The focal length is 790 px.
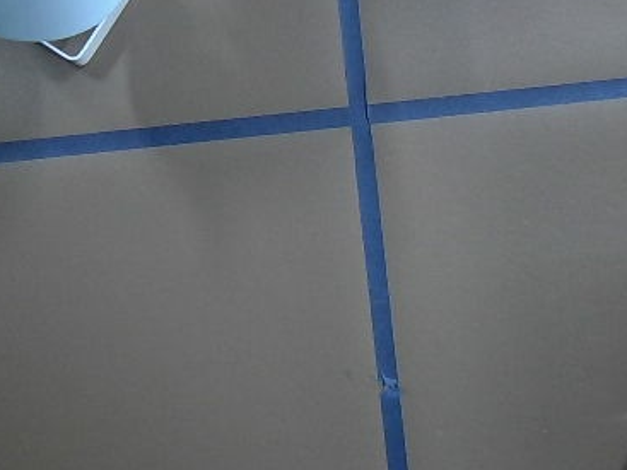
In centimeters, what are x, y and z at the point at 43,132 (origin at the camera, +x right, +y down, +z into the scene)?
(-13.3, -5.0, 38.8)

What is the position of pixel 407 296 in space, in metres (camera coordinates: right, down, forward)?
(0.047, 0.031, 0.397)

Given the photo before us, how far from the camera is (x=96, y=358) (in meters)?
0.391

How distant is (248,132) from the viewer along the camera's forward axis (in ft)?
1.287

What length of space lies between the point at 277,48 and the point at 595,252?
0.189 m

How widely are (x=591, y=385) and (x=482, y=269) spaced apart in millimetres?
80

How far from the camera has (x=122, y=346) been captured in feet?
1.285

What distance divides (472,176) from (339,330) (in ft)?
0.333

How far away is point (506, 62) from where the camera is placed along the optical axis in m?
0.397

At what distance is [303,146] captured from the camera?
0.393 meters

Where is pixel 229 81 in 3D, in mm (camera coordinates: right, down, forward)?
(-41, -76, 391)

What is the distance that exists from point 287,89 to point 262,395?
152 millimetres

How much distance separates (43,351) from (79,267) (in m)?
0.045

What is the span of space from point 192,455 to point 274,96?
18.2cm

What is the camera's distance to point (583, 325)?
0.400m

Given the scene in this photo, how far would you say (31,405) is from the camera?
39.1 centimetres

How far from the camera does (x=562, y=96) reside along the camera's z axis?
1.308 ft

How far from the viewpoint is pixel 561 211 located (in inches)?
15.71
